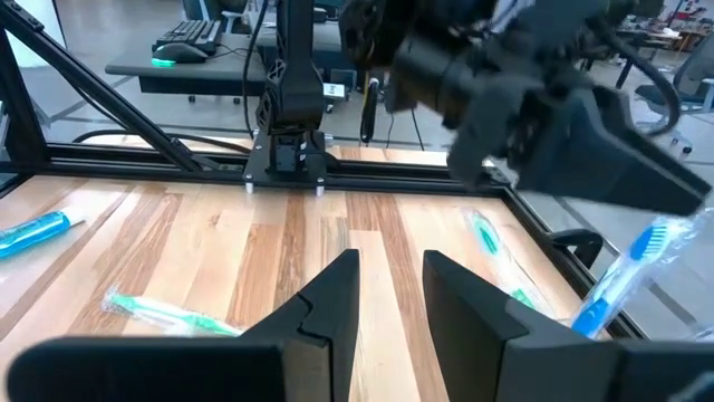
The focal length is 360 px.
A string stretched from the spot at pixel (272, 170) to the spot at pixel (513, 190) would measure 39.9 cm.
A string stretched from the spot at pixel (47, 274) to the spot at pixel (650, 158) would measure 52.7 cm.
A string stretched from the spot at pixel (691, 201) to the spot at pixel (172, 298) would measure 40.8 cm.
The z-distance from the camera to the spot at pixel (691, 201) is 17.3 cm.
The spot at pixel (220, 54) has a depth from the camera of 98.0 cm.
